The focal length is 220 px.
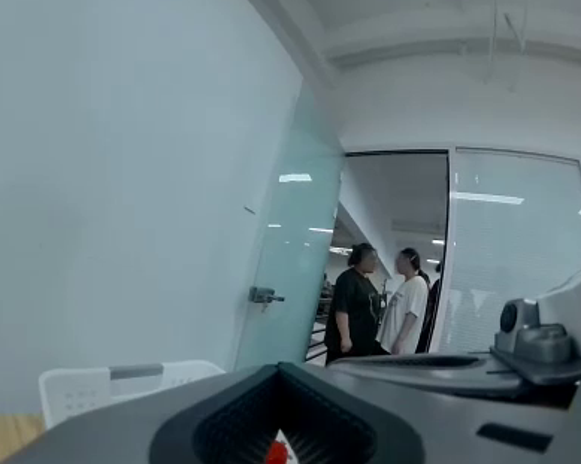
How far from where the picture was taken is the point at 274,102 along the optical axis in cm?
123.9

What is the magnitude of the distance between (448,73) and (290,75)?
5.546ft

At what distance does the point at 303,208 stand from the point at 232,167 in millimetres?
585

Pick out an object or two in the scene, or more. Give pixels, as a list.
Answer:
- red cap (272, 457)

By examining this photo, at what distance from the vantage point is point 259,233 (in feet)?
4.02

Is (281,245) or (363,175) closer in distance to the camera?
(281,245)

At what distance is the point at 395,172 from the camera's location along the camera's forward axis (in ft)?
7.55

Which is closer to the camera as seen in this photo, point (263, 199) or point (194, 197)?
point (194, 197)

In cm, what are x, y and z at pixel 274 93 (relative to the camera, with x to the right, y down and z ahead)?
(-8.8, -82.3, 123.2)

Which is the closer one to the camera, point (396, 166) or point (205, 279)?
point (205, 279)

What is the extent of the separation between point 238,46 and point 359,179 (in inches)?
78.15

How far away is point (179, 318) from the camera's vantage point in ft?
2.69

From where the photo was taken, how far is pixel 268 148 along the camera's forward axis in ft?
4.04

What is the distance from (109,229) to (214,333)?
675 millimetres

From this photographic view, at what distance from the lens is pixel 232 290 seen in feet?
3.53

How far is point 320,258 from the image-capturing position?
1.69 metres

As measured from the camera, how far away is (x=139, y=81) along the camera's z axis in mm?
609

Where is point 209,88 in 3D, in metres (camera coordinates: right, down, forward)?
(-0.338, -0.627, 0.863)
